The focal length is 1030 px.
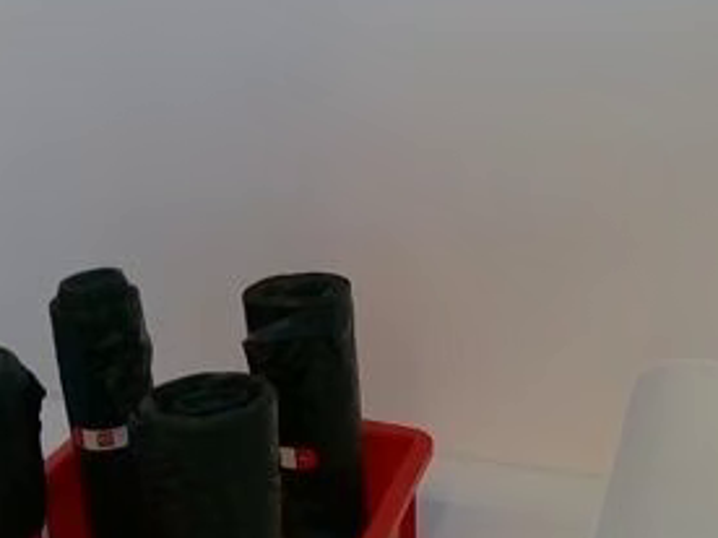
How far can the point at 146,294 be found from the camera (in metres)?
0.658

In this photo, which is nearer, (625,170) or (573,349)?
(625,170)

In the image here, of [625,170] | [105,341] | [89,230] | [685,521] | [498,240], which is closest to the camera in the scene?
[105,341]

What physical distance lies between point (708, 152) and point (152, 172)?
1.053 feet

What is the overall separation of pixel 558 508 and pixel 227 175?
27.0 cm

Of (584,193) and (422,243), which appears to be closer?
(584,193)

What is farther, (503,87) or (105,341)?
(503,87)

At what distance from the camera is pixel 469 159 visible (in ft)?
1.829

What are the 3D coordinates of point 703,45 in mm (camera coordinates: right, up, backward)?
(169, 110, -498)

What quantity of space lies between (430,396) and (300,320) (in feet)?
0.695

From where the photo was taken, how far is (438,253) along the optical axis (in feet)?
1.915

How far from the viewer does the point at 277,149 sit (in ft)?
1.941

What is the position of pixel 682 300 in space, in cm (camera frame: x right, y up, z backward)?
(17.6, -1.7, -54.7)

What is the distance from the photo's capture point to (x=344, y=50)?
0.558 m

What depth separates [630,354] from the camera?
0.568m

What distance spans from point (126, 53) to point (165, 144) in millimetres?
56

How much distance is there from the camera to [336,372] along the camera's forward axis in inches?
17.34

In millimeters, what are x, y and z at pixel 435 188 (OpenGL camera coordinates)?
(43, 44, -569)

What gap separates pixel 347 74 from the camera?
0.562 m

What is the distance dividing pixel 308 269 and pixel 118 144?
0.137 m

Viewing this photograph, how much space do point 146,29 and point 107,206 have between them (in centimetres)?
11.5

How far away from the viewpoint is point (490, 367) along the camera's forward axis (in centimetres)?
60.0

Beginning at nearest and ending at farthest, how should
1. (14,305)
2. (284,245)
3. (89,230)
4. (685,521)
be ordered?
(685,521), (284,245), (89,230), (14,305)
